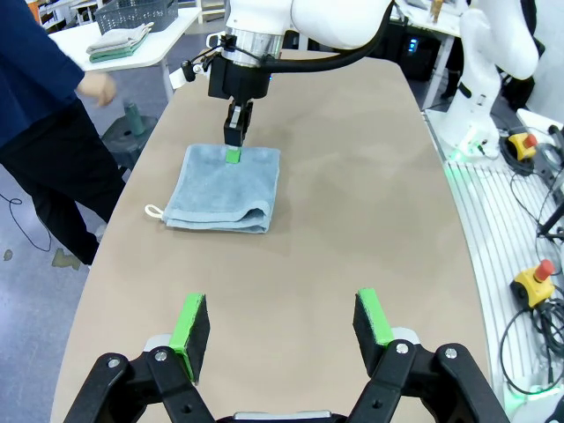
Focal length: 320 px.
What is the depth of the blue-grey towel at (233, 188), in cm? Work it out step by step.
Real span ≈ 16.8 cm
Opposite edges: (176, 185), (275, 191)
Span in pixels = sqrt((275 - 176)^2 + (191 - 185)^2) = 99 px
Distance from the camera = focal length * real span / span in pixels = 320 * 16.8 / 99 = 54.3 cm
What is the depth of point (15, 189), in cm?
169.3
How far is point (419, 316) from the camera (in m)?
0.403
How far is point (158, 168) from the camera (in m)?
0.557
